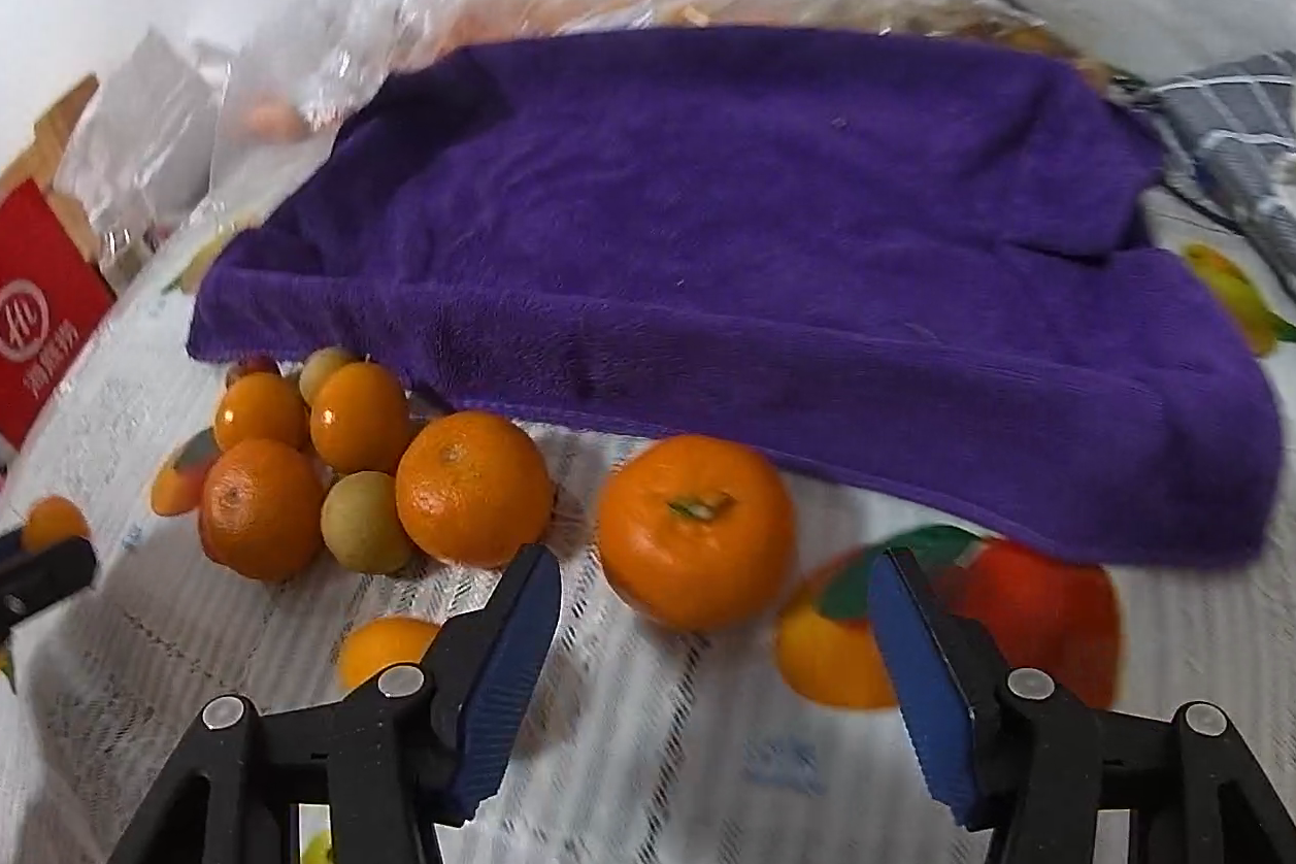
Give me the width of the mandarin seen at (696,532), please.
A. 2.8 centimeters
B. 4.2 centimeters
B.
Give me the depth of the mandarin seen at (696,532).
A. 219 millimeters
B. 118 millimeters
B.
